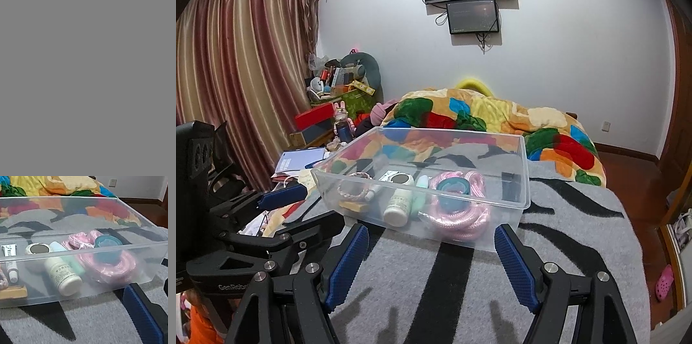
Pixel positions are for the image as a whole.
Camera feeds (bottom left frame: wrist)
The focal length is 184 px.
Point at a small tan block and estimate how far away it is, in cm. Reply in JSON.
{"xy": [12, 291], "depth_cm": 17.4}
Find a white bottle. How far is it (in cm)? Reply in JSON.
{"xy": [63, 275], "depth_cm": 18.1}
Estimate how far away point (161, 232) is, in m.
0.231
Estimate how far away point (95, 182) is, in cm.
90.7
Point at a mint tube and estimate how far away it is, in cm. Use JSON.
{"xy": [71, 258], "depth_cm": 17.0}
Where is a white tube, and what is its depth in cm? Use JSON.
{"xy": [11, 263], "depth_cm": 15.3}
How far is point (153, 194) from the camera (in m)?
2.312
